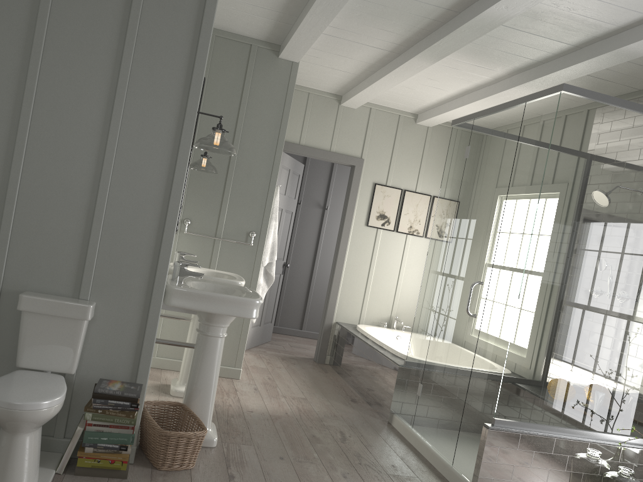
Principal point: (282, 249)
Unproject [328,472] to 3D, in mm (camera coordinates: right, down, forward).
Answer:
(259, 1261, 3133)

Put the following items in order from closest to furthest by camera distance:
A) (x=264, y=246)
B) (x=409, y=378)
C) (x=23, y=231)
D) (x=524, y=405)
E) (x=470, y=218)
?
(x=23, y=231)
(x=524, y=405)
(x=470, y=218)
(x=409, y=378)
(x=264, y=246)

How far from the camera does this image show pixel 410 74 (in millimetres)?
4331

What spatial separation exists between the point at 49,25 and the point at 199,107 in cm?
79

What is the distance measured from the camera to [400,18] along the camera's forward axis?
3.57 metres

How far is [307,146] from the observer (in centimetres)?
567

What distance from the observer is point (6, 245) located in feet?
8.56

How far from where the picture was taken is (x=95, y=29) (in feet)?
8.62

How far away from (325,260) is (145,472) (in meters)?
4.70

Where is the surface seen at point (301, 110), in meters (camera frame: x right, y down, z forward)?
(0.20, -1.42, 5.65)

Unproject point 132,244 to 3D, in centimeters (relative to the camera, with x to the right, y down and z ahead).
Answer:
(-74, -3, 273)

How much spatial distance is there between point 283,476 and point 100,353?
1168mm

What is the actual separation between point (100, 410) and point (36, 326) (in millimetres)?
486

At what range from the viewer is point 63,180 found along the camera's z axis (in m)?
2.65

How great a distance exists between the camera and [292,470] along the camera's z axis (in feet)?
10.1

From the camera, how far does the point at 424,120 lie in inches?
225

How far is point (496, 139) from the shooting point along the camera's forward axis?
11.7ft

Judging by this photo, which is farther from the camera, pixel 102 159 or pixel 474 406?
pixel 474 406

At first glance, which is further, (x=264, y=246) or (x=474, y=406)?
(x=264, y=246)

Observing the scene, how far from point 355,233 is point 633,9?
331 centimetres

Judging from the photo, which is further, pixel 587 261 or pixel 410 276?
pixel 410 276

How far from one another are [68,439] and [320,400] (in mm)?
2261

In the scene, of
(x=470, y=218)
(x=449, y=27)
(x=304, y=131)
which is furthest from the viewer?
(x=304, y=131)
